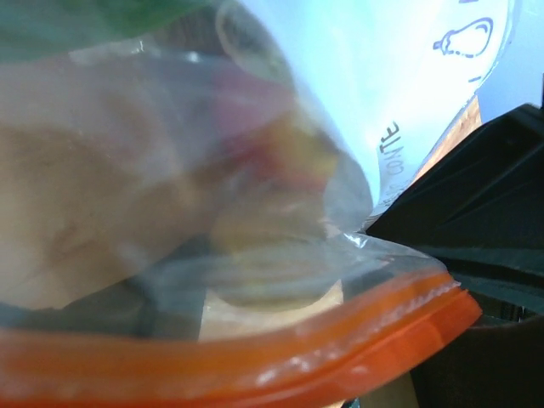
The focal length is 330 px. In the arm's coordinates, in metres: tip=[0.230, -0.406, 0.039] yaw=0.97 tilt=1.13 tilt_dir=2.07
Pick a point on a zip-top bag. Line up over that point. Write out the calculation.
Zip-top bag: at (255, 127)
Spot straight below the gripper: (247, 245)
Error right in the picture ≈ -0.002 m
Error up in the picture ≈ 0.058 m
Picture right, in the arm's axes = (cos(yaw), sin(yaw)) = (cos(0.97), sin(0.97)) = (0.565, 0.825)
Picture up, in the arm's axes = (-sin(yaw), cos(yaw)) = (-0.825, 0.565)
Move = error right × picture right + error up × picture up = -0.002 × (0.565, 0.825) + 0.058 × (-0.825, 0.565) = (-0.049, 0.031) m
New position = tip + move = (0.230, -0.406) + (-0.049, 0.031) = (0.181, -0.375) m
Distance to move = √((-0.049)² + 0.031²) = 0.058 m
Lined up to begin with (within 0.02 m)? 0.058 ≥ 0.02, so no
